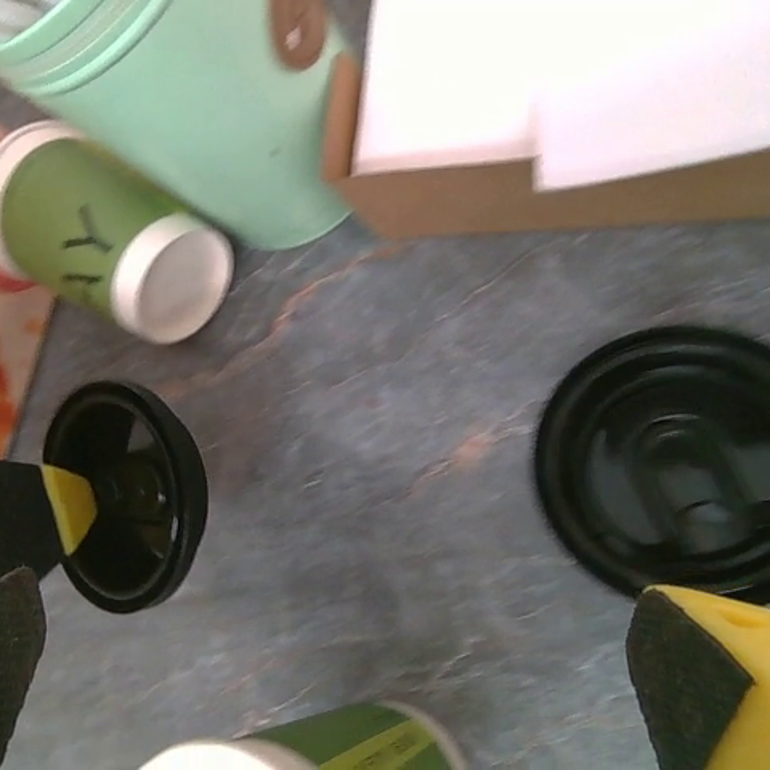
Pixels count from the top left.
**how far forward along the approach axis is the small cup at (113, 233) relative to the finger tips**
Along where the gripper points, the separation between its tips and the small cup at (113, 233) is 21.2 cm.

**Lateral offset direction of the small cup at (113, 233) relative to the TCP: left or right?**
The small cup at (113, 233) is positioned to the gripper's left.

